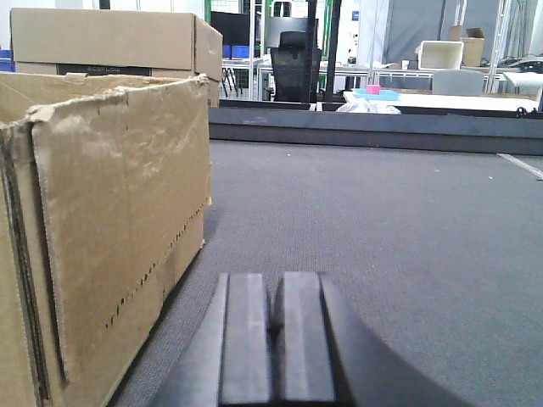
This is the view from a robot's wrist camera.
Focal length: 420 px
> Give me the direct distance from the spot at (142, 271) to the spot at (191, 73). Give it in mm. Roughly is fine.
784
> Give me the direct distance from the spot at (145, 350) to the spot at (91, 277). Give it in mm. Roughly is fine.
120
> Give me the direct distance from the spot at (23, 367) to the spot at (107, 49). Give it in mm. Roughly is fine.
972
